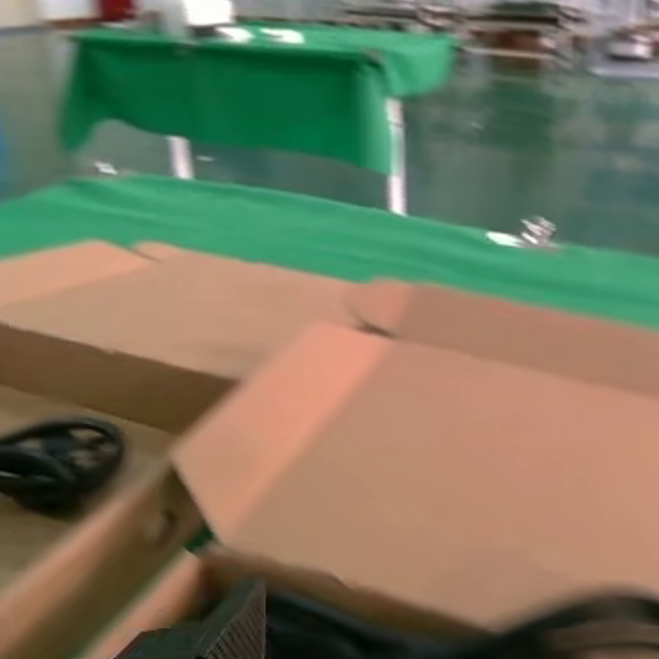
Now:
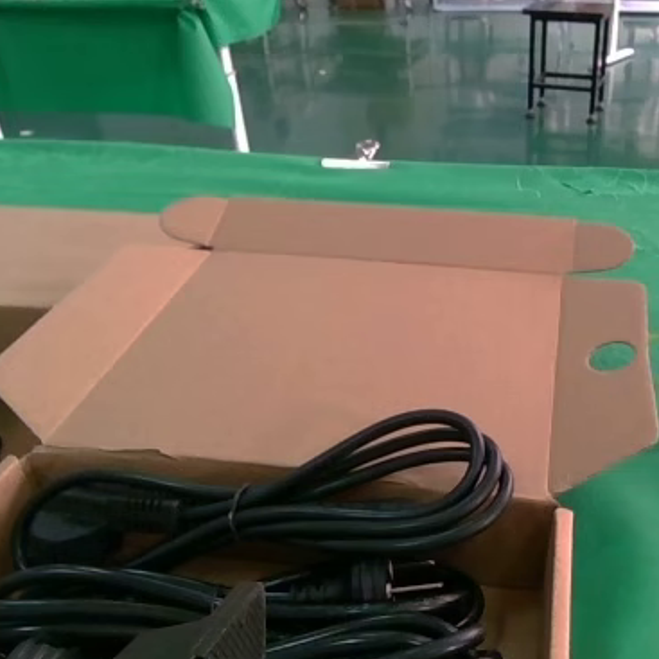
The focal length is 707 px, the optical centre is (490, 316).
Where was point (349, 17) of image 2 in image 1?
[505, 73]
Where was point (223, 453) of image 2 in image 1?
[400, 591]
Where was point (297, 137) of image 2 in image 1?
[442, 182]
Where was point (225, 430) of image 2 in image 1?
[403, 561]
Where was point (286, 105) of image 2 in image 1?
[434, 150]
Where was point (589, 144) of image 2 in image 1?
out of view
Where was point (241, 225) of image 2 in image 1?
[424, 314]
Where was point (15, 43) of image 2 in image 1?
[209, 81]
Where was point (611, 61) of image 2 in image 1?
out of view
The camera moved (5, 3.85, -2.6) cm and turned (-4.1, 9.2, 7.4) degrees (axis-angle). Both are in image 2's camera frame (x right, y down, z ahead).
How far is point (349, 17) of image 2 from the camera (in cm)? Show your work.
Same point in image 1: (505, 73)
Lens distortion: small
With the camera's turn undone = (505, 73) rotated by (4.1, -9.2, -7.4) degrees = (354, 19)
Parallax in x = 354 - 349 = 5 px, too small to triangulate
Estimated depth ≈ 510.9 cm
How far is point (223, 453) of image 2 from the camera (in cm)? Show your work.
Same point in image 1: (400, 591)
Lens distortion: small
With the camera's turn undone = (400, 591) rotated by (4.1, -9.2, -7.4) degrees = (319, 558)
Parallax in y = 558 - 453 = 105 px
Pixels from centre = 558 - 316 = 242 px
Depth = (focal length · move down - pixels from centre · move ahead) / parallax = (707 · 3.85 - 242 · (-2.6)) / 105 = (2721.95 - (-629.2)) / 105 = 3351.15 / 105 = 31.9 cm
